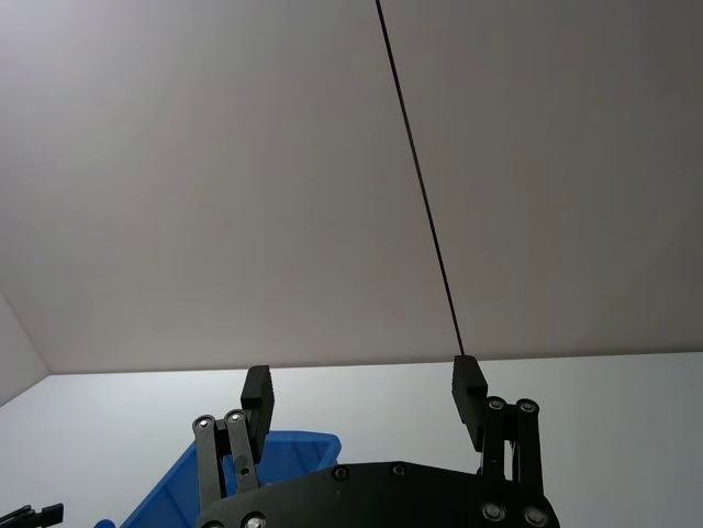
Quick one: depth of the point at (x=118, y=147)?

66 cm

I wonder if the point at (x=74, y=321) is further away from the camera than the point at (x=157, y=177). (Y/N)

Y

How much distance separates the camera from the point at (x=395, y=264)?

58 cm

Is the point at (x=462, y=36) farther from the camera than the point at (x=178, y=200), or is it the other way around?

The point at (x=178, y=200)

Estimate how far the point at (x=178, y=200) lies from the point at (x=74, y=321) in the physical scene.

44 cm

